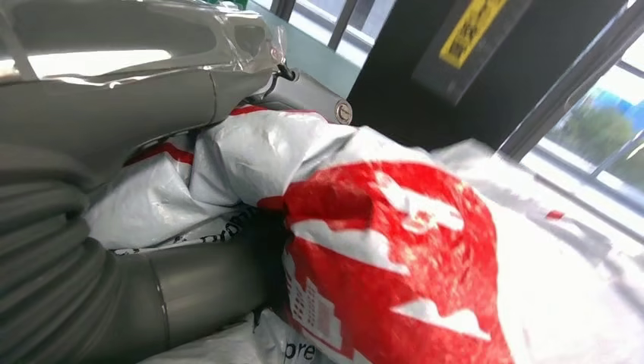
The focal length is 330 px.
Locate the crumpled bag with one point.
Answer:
[395, 249]

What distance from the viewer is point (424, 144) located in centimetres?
29.4
